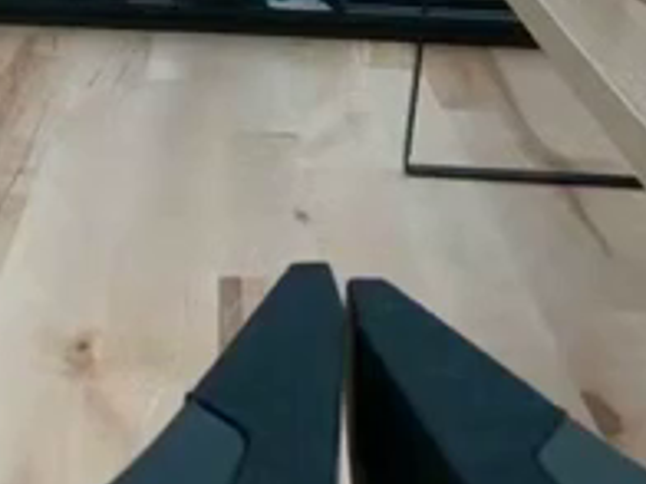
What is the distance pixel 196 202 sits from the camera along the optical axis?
513mm

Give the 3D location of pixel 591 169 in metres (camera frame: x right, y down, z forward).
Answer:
(0.142, -0.040, 0.583)

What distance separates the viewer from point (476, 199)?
0.54 metres

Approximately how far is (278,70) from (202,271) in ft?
0.84

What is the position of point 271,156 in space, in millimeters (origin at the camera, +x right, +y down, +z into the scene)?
(-28, -46, 566)

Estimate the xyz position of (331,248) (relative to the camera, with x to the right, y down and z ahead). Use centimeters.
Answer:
(0.3, 0.2, 48.2)

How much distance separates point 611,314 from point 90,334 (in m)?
0.21

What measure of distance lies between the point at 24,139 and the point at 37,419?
235 millimetres

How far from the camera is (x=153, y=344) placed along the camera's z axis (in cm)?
40.6

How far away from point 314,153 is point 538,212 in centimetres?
12.0

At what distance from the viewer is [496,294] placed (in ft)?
1.51

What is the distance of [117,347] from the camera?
1.318 feet

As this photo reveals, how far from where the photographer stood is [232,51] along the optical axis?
70.4 centimetres

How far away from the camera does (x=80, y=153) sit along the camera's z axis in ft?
1.79

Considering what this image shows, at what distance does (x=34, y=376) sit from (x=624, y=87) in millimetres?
230

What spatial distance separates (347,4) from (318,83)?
4.32 inches

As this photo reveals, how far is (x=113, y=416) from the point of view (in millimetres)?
367

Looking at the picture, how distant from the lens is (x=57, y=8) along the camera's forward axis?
72.4 cm
